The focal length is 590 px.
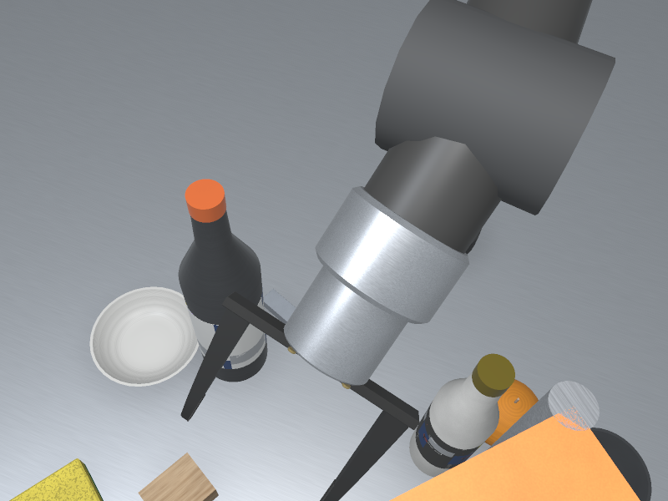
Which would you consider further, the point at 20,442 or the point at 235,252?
the point at 20,442

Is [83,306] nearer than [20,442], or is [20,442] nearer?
[20,442]

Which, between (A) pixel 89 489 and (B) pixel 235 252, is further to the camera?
(A) pixel 89 489

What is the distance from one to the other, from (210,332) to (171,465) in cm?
14.8

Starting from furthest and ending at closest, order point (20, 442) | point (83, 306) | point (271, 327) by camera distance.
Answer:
point (83, 306), point (20, 442), point (271, 327)

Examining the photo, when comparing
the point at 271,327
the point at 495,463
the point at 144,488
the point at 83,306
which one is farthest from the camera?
the point at 83,306

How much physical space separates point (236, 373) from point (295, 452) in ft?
0.355

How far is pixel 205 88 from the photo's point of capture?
94.9 cm

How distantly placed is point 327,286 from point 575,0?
0.633 ft

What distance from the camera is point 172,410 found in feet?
2.174

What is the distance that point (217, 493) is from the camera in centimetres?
60.6

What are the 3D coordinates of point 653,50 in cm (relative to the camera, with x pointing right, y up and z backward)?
(58.2, 36.4, -107.4)

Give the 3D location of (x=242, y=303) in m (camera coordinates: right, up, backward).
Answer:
(-0.051, -0.030, -0.330)

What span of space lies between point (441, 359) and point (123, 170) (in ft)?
1.690

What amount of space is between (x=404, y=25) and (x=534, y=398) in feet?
2.372

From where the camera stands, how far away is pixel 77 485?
0.591 meters

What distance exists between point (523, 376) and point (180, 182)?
1.733 ft

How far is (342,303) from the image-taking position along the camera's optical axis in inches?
11.80

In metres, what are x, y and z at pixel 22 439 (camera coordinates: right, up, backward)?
(-0.336, -0.204, -0.635)

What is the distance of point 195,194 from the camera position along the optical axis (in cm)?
45.3

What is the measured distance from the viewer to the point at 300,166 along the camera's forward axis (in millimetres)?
871

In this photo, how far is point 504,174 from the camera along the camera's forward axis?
0.277 metres

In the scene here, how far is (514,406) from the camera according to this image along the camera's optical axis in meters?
0.615
